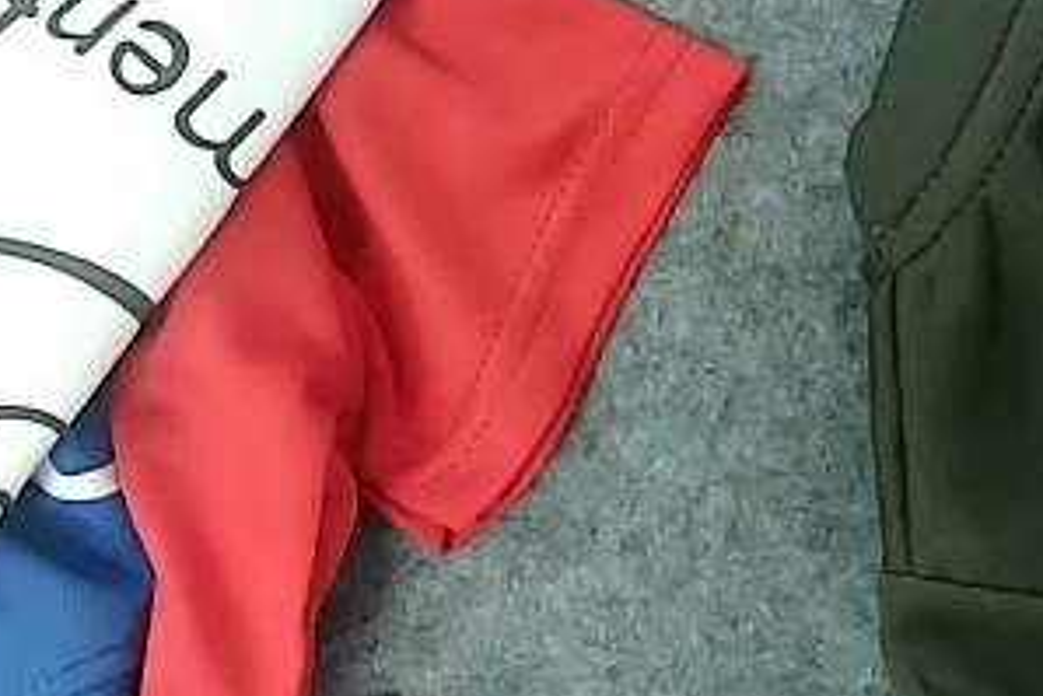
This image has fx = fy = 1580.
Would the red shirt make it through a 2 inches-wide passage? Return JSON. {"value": false}
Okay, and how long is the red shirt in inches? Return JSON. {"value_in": 5.6}
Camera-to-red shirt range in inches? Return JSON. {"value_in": 10.7}
